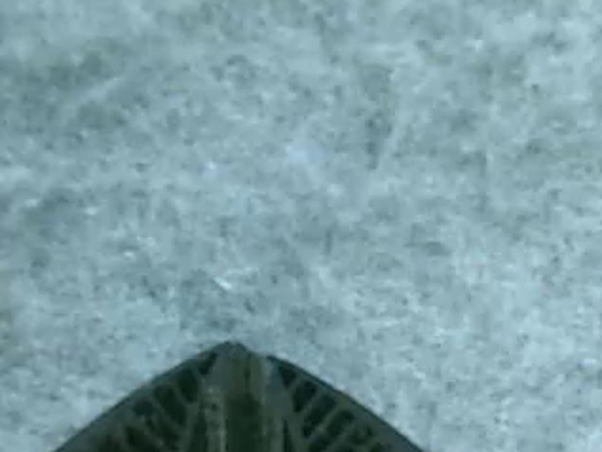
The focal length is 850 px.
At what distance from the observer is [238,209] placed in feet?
0.370

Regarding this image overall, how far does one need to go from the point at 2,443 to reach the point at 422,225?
6.5cm

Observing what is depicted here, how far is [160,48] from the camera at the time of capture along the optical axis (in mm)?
108

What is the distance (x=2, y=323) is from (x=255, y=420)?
3.7 cm

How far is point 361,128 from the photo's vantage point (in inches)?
4.35

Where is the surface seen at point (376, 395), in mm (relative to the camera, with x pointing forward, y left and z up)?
(118, -10, -23)

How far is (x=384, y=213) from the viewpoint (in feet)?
0.370

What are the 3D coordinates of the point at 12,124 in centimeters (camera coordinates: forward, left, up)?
(11.1, 3.7, 1.3)

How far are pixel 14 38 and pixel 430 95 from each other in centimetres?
5.3

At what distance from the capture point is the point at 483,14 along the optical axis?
107 mm

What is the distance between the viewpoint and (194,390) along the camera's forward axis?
11.0 centimetres

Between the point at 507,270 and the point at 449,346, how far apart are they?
0.013 metres

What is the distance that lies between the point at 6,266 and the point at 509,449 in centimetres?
7.3

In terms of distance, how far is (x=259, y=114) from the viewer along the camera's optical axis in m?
0.110

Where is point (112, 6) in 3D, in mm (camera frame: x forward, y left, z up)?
(107, 24, 28)

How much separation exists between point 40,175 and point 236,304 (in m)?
0.031

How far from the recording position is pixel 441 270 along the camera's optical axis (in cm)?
11.4

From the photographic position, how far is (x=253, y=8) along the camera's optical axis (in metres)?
0.107
